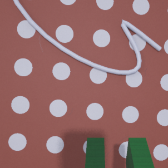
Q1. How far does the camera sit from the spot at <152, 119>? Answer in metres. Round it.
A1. 0.16 m

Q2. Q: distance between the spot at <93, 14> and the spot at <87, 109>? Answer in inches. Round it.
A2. 3 in

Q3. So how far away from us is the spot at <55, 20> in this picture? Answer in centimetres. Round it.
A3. 17 cm

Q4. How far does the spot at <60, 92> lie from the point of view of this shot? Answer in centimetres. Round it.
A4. 16 cm

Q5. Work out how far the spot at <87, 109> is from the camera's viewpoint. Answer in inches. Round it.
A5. 6 in

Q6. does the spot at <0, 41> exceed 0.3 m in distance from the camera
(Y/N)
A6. N

